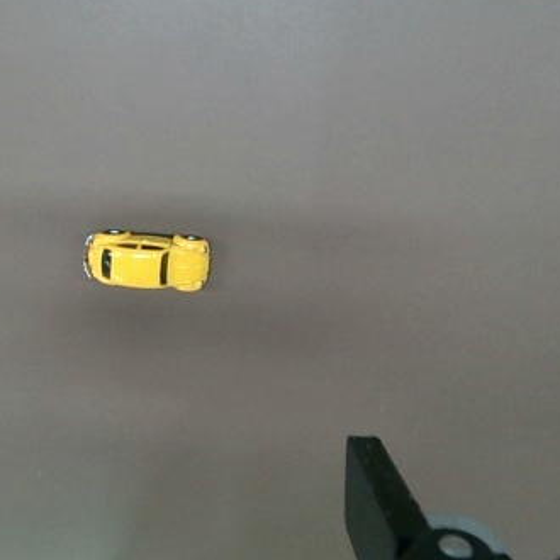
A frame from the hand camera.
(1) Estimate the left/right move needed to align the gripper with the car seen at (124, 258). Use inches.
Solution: 2 left
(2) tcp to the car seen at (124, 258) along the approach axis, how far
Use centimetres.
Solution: 39
